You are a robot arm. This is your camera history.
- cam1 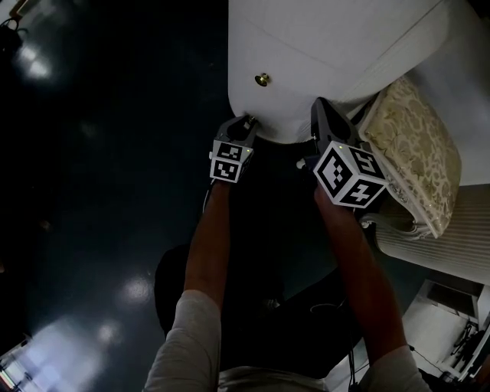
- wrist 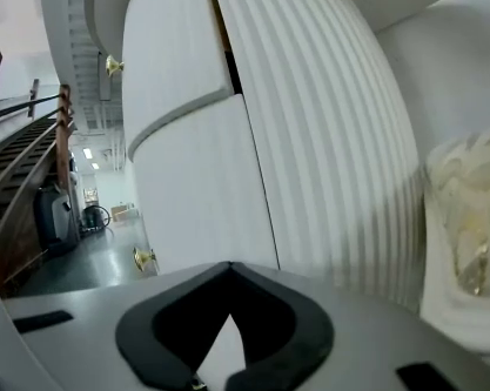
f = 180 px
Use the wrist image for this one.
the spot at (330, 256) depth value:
99 millimeters
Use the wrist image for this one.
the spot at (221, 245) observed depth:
110 millimeters
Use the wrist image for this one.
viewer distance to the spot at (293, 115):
93 millimeters
